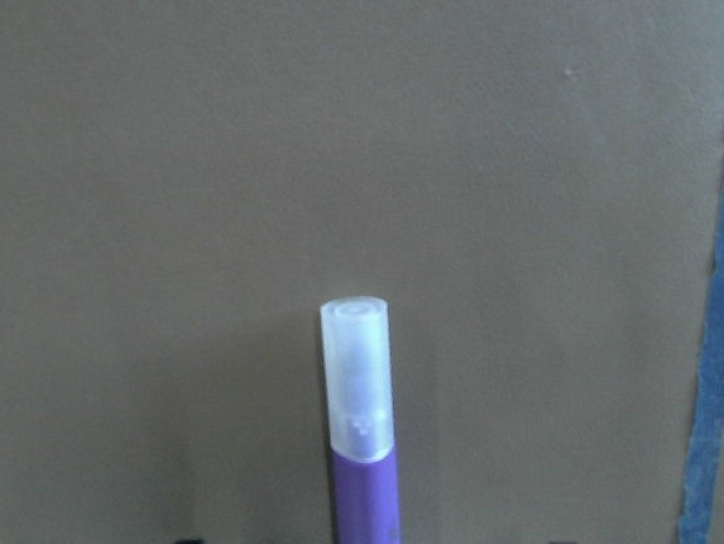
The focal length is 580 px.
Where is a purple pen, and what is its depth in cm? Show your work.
Location: (354, 321)
Opposite edges: (328, 423), (391, 419)
Size in the image = √((391 − 328)² + (423 − 419)²) = 63 px
Actual size ≈ 1.5 cm
Distance = focal length × actual size ÷ size in the image = 580 × 1.5 ÷ 63 = 13.8 cm
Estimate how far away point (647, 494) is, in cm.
16.2
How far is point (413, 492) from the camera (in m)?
0.16
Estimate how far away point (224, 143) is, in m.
0.13
